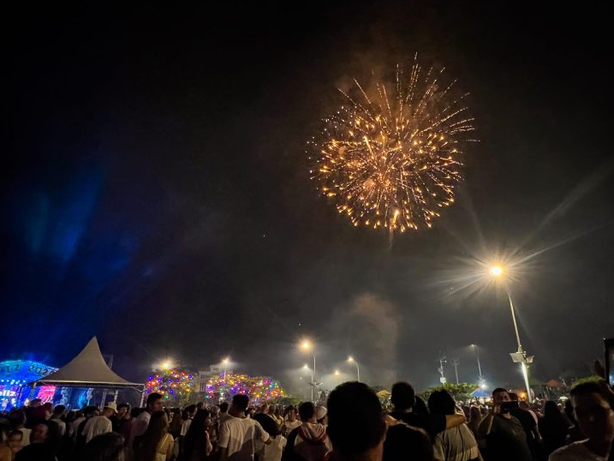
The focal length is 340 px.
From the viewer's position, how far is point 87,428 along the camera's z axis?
29.7 feet

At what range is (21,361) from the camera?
33755mm

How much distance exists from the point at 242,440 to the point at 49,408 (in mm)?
9023

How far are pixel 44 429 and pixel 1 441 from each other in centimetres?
198

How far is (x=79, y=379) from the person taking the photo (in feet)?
61.0

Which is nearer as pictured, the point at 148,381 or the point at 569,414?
the point at 569,414

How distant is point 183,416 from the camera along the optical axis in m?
12.2

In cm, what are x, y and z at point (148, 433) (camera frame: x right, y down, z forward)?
(-318, 412, 655)

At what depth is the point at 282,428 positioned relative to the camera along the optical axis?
9948 millimetres

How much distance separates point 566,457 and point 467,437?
2.47 meters

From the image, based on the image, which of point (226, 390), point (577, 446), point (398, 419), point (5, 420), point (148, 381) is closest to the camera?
point (577, 446)

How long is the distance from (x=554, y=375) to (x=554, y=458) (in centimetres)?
6628

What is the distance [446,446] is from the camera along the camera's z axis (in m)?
4.63

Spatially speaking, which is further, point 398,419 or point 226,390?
point 226,390

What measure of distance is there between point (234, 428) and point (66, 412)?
10.9 meters

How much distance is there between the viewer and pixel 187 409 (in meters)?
13.8

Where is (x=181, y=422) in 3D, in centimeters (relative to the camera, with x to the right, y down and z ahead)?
(-368, 571, 956)

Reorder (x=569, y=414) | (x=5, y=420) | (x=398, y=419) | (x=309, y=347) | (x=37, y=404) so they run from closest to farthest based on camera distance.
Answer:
(x=398, y=419)
(x=5, y=420)
(x=569, y=414)
(x=37, y=404)
(x=309, y=347)

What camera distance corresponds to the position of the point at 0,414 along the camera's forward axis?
1202 centimetres

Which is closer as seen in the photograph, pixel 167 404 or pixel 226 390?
pixel 167 404

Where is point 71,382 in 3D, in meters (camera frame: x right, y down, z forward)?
(-12.87, 8.48, 18.41)

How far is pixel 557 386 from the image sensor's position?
120 ft

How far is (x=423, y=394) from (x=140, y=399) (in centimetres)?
2153
